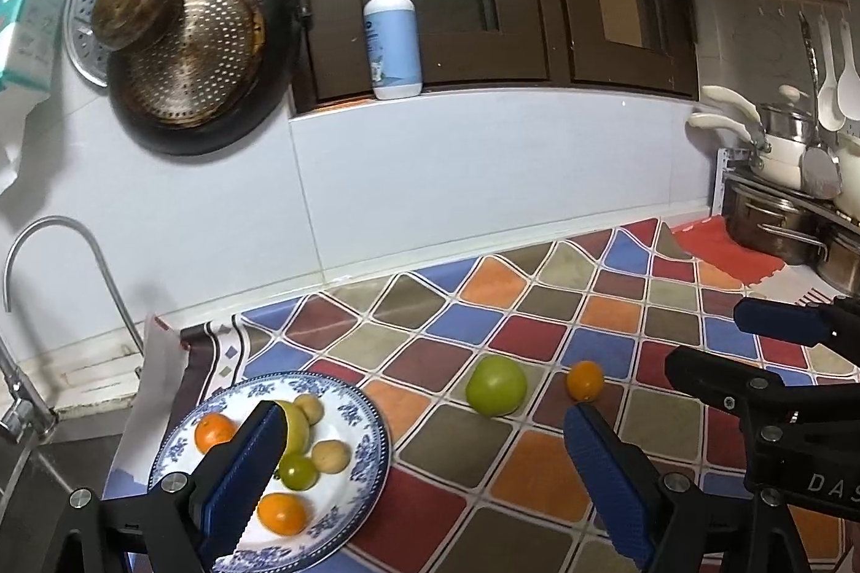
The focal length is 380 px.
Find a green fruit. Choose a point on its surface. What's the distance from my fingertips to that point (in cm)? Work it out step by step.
Where the fingertips would meet: pixel (424, 399), depth ≈ 13.1 cm
Green fruit: pixel (496, 387), depth ≈ 27.9 cm
Ahead = object depth - fingertip depth = 27.9 - 13.1 = 14.8 cm
Right of the fingertips ≈ 5.4 cm
Down from the fingertips ≈ 3.1 cm
Distance = sqrt(ahead^2 + right^2 + down^2) = sqrt(14.8^2 + 5.4^2 + 3.1^2) = 16.1 cm
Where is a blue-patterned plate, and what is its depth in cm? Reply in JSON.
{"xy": [342, 498], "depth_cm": 23.5}
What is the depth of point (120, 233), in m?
0.350
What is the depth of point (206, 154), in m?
0.348
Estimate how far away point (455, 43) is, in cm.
42.7
